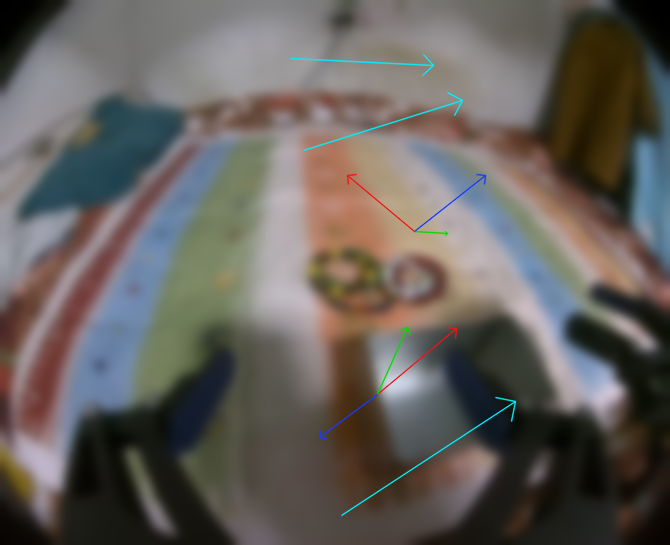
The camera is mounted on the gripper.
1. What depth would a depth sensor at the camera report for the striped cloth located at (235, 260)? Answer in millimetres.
299 mm.
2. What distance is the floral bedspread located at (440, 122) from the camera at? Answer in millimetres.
866 mm.
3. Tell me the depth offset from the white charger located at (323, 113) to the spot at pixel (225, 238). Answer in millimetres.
-477 mm.
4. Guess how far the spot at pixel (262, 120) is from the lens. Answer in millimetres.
740 mm.
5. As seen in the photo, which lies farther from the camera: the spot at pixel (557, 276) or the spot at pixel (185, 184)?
The spot at pixel (185, 184).
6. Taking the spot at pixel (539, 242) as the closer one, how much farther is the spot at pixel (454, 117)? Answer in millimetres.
500 mm.
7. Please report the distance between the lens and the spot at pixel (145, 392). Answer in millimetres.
167 mm.
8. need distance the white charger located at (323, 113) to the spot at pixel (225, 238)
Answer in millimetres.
728 mm.
